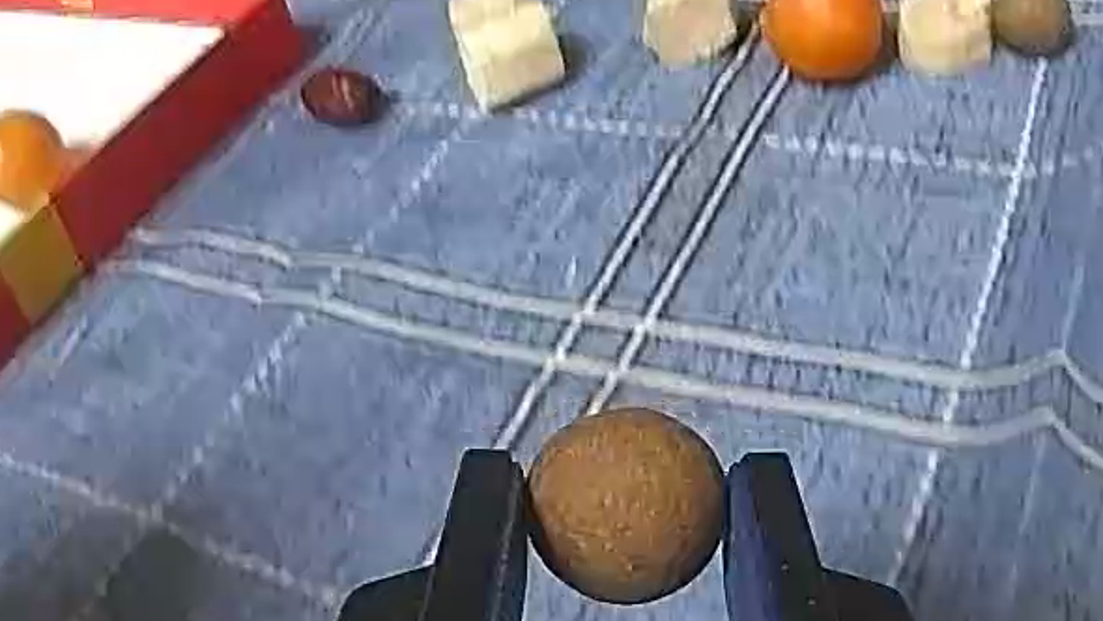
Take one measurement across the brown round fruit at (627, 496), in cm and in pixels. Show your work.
Physical size ≈ 2.0 cm
Endpoints: (620, 408), (636, 605)
Apparent size = √((636 − 620)² + (605 − 408)²) = 198 px
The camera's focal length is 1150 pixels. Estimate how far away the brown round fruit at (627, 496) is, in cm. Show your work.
Depth = focal length × physical size ÷ apparent size = 1150 × 2.0 ÷ 198 = 11.6 cm
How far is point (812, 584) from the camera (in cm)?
9.5
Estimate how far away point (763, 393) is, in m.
0.234
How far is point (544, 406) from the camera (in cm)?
24.4
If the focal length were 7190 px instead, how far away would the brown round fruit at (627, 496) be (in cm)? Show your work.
Depth = focal length × physical size ÷ apparent size = 7190 × 2.0 ÷ 198 = 72.6 cm
